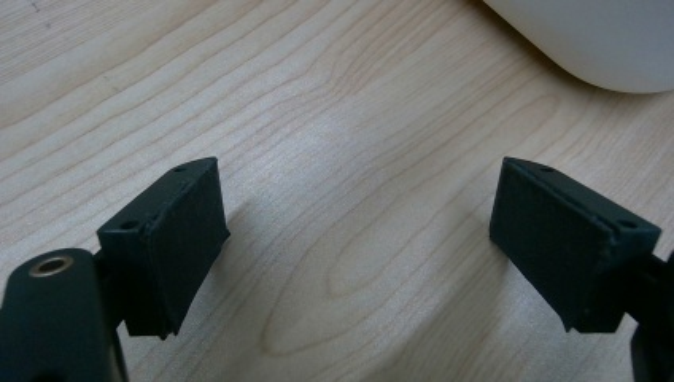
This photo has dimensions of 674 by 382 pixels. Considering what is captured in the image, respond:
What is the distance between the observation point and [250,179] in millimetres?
111

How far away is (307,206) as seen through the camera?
10.8 cm

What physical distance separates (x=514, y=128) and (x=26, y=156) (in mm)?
165

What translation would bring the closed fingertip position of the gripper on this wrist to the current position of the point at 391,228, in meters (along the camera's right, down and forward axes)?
(0.012, 0.016, -0.002)

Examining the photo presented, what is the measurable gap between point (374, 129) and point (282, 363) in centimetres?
7.8

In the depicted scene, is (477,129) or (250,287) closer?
(250,287)

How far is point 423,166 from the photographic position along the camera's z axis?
0.114m

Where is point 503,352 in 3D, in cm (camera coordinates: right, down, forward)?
(4.5, 4.4, 9.3)

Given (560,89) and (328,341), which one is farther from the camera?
(560,89)

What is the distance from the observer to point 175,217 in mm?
70

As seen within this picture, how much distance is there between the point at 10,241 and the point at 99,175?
0.030 metres

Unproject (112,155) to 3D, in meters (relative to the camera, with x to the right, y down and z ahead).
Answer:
(-0.074, -0.012, 0.113)

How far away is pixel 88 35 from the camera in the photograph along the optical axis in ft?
0.434

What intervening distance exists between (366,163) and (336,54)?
47 mm

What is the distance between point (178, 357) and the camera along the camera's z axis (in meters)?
0.091

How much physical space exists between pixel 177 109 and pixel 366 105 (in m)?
0.067

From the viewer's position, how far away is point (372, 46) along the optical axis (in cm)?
13.4

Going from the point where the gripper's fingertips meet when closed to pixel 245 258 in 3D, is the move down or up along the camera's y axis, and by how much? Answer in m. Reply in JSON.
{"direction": "down", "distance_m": 0.024}

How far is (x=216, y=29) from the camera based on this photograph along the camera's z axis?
13.5 centimetres

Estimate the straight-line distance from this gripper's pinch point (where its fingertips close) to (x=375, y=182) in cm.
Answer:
0.9

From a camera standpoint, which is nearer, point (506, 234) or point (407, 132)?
point (506, 234)

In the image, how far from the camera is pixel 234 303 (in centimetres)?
9.6

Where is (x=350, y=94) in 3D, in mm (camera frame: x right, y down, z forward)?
(5, -35, 125)

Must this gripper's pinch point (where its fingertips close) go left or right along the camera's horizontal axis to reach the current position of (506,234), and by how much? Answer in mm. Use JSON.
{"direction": "right", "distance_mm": 40}

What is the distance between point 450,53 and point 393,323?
0.335 feet
